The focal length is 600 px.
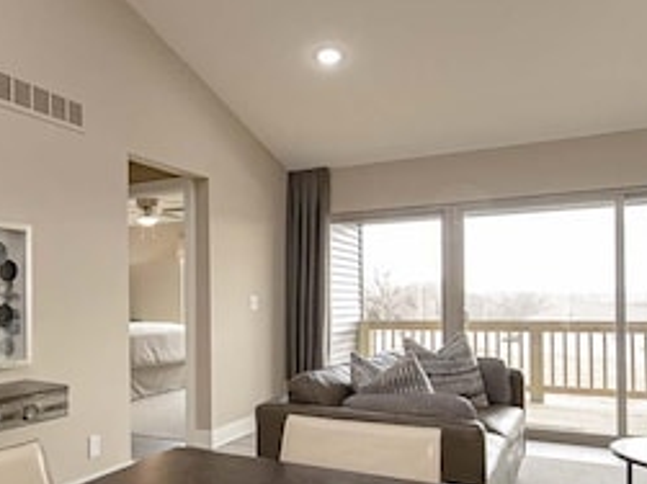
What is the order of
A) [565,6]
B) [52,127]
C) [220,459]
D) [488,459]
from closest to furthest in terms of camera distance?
[220,459], [488,459], [52,127], [565,6]

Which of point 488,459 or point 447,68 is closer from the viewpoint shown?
point 488,459

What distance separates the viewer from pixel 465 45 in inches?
159

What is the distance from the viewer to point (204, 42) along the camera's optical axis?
409 cm

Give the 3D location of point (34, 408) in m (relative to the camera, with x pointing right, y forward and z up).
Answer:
(-1.34, 2.53, -0.77)

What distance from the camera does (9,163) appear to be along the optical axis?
2841mm

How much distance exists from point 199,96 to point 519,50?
2.10 m

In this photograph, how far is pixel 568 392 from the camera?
5.20 metres

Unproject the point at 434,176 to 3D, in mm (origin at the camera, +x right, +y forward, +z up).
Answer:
(854, 5433, 497)

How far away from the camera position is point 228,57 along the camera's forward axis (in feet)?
13.8

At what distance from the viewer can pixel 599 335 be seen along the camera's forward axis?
16.6 ft

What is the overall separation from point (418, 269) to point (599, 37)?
2.24 m

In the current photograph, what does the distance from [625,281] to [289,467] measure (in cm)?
409

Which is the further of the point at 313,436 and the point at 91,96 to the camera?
the point at 91,96

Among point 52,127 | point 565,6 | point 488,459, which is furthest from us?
point 565,6

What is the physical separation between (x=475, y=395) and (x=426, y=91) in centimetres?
209

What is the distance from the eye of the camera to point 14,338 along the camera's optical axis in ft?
8.97

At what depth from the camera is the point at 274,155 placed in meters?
5.55

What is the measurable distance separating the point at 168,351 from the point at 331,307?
169 centimetres

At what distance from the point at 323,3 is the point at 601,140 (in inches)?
98.5

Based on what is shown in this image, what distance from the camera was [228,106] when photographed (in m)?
4.82

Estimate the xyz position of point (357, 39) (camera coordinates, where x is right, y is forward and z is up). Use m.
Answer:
(0.14, 4.00, 1.20)

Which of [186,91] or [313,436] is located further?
[186,91]
